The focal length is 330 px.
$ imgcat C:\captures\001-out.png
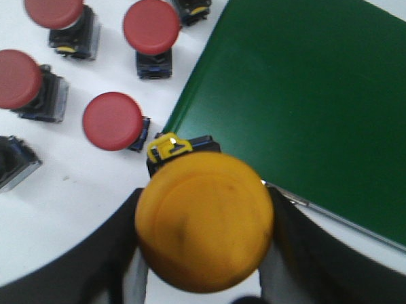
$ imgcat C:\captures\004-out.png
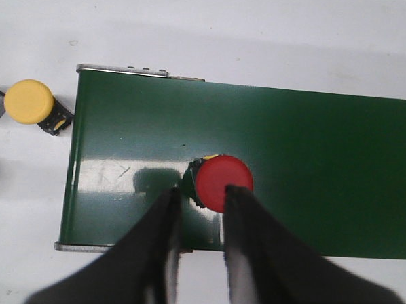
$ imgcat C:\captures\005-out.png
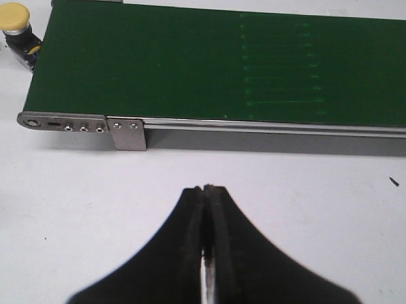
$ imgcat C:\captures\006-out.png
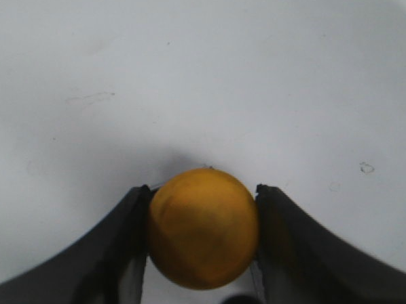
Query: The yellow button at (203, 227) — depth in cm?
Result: Approx. 10.8 cm
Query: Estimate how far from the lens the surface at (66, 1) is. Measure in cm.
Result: Approx. 17.7 cm
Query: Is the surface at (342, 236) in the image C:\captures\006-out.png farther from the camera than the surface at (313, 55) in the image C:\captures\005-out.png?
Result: Nope
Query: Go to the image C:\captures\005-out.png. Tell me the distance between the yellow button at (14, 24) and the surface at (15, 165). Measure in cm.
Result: Approx. 14.7 cm
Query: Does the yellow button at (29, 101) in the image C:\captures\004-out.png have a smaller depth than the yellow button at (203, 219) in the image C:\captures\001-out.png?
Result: Nope
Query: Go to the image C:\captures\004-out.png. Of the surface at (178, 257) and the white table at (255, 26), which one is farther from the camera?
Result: The white table at (255, 26)
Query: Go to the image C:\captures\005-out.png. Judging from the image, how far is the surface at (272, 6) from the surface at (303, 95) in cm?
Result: Approx. 21.6 cm
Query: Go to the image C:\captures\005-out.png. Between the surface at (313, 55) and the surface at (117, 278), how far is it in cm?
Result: Approx. 35.6 cm
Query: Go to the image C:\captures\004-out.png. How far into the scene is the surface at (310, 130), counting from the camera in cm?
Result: Approx. 30.6 cm
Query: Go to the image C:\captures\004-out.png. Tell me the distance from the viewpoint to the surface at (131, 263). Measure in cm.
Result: Approx. 7.1 cm
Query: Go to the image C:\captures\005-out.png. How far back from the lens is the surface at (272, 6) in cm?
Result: Approx. 48.8 cm
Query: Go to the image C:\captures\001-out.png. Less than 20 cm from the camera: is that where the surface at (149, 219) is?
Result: Yep
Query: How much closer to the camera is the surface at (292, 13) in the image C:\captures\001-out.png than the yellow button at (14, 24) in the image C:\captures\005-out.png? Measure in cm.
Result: 10.6 cm
